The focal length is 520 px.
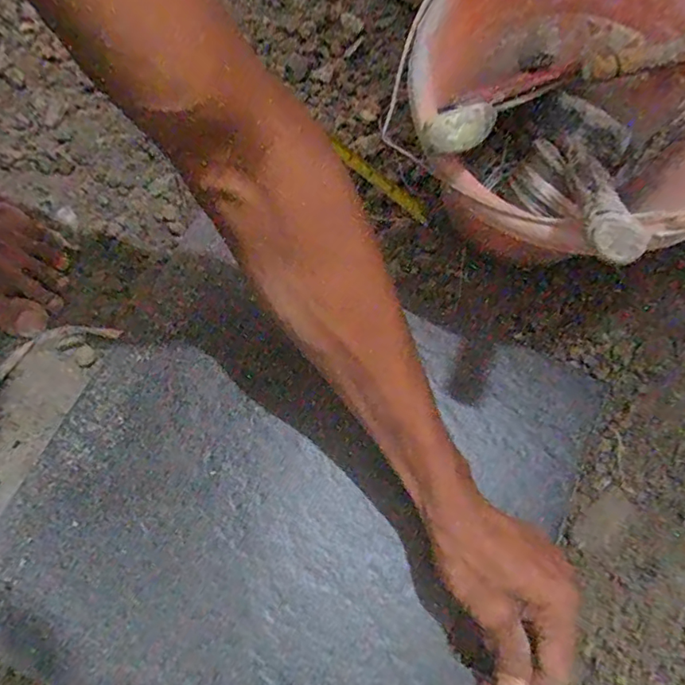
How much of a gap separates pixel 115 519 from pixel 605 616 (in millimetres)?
385

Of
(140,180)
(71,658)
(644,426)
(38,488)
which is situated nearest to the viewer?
(71,658)

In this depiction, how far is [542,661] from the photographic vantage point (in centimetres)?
31.3

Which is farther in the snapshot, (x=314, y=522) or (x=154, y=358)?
(x=154, y=358)

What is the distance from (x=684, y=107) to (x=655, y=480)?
29.0 cm

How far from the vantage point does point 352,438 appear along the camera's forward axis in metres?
0.42

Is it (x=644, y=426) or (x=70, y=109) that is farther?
(x=70, y=109)

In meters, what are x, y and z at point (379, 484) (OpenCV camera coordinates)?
(0.029, 0.113, 0.406)

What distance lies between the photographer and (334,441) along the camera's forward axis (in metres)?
0.42

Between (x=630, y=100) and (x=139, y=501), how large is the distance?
50.4cm

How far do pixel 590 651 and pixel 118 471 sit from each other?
38.6cm

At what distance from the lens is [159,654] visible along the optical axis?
35.6 centimetres

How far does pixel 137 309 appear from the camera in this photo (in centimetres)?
47.0

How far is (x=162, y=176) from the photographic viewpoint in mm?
515

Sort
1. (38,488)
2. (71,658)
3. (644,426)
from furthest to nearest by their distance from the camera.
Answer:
(644,426), (38,488), (71,658)

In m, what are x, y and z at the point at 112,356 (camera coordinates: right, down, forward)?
(-0.196, 0.013, 0.443)

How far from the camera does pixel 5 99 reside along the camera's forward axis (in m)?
0.56

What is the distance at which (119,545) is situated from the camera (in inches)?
15.11

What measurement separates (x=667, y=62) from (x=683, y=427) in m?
0.29

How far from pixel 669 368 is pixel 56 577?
52.0cm

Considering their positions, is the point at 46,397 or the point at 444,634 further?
the point at 46,397

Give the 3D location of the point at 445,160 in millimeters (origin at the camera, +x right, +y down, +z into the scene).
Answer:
(68, -118, 356)

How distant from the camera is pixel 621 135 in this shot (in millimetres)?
450
